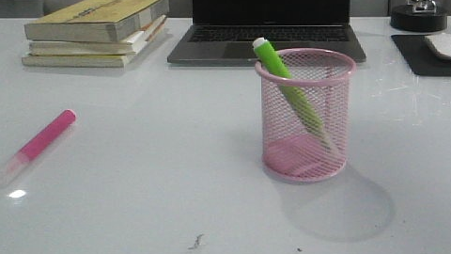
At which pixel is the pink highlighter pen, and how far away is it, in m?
(43, 138), 0.462 m
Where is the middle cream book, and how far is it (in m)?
(130, 43), 0.697 m
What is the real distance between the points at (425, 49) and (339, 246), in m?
0.473
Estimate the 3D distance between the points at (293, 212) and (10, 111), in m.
0.387
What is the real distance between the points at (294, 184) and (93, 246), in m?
0.169
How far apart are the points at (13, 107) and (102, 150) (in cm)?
17.7
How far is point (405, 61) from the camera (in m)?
0.697
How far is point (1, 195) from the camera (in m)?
0.400
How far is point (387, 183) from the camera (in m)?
0.413
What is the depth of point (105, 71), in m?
0.695
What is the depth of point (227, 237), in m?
0.350
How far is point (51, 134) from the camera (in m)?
0.472
